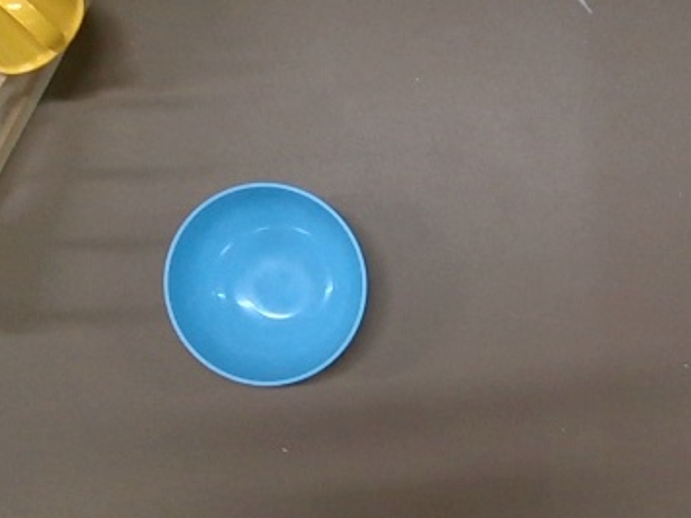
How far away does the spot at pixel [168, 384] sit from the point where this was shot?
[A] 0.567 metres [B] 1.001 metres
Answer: A
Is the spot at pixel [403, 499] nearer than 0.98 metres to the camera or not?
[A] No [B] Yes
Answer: B
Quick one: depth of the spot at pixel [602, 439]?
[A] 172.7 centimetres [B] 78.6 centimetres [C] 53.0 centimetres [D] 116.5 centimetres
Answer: C
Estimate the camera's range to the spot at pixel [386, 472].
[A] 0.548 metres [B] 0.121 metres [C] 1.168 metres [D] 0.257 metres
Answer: A
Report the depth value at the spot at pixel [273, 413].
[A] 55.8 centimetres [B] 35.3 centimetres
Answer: A
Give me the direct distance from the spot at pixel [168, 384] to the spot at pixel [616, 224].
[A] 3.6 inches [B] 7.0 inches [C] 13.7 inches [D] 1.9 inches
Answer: C
